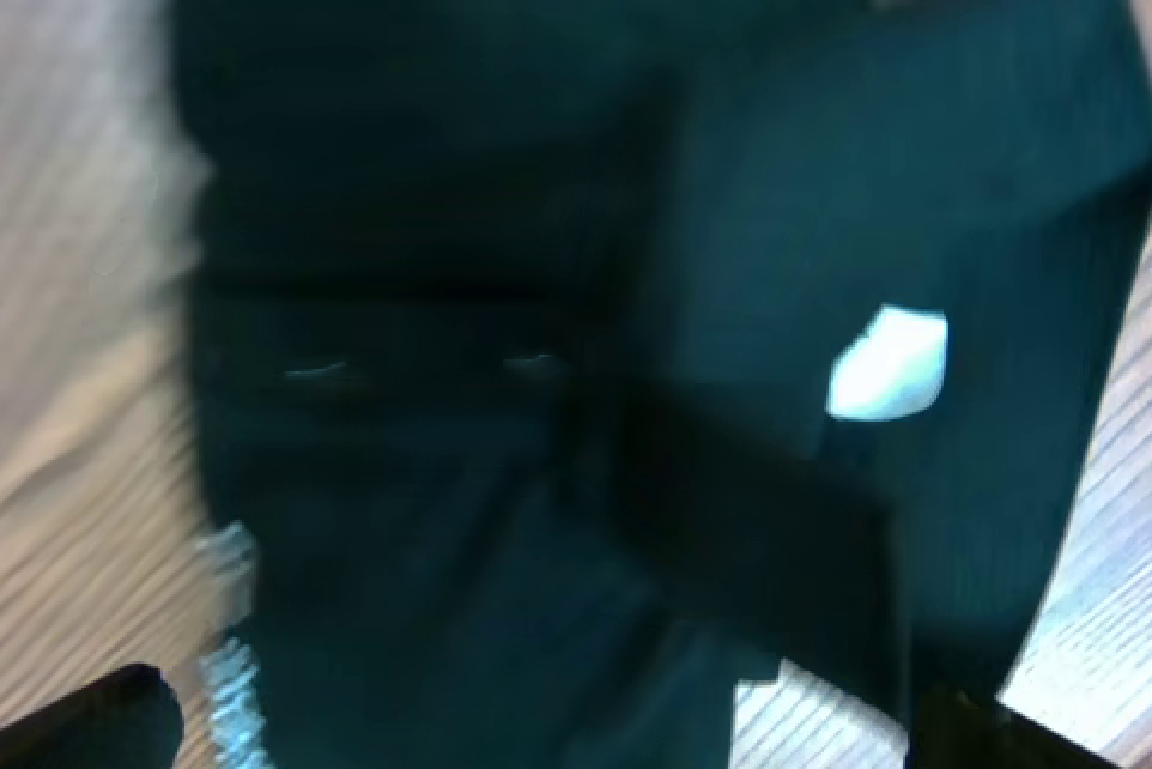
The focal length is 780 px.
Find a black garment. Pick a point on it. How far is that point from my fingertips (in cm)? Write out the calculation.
Where the fingertips would meet: at (535, 708), depth ≈ 9.5 cm
Black garment: at (571, 212), depth ≈ 19.8 cm
Ahead = object depth − fingertip depth = 19.8 − 9.5 = 10.3 cm
Right of the fingertips ≈ 0.8 cm
Down from the fingertips ≈ -9.0 cm
Total distance = √(ahead² + right² + down²) = √(10.3² + 0.8² + (-9.0)²) = 13.7 cm
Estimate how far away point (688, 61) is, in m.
0.19
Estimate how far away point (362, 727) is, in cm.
24.4
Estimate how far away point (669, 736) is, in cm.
25.5
